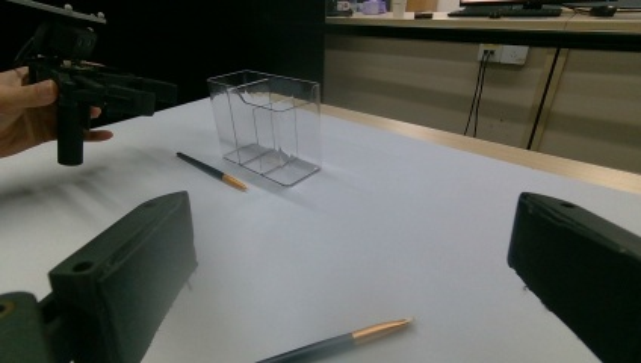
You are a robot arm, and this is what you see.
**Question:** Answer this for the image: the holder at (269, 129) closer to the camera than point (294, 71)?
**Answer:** yes

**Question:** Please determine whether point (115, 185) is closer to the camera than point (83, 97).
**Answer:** no

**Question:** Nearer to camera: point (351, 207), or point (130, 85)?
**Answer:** point (351, 207)

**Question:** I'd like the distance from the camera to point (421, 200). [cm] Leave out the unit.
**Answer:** 32.8

